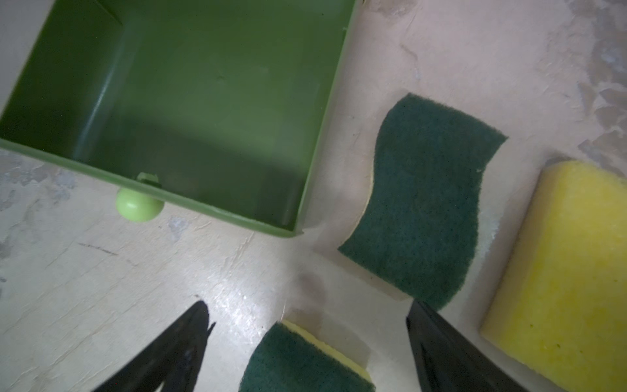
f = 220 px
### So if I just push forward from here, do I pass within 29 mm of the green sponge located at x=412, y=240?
Nope.

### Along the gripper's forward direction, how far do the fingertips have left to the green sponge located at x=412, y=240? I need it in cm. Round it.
4 cm.

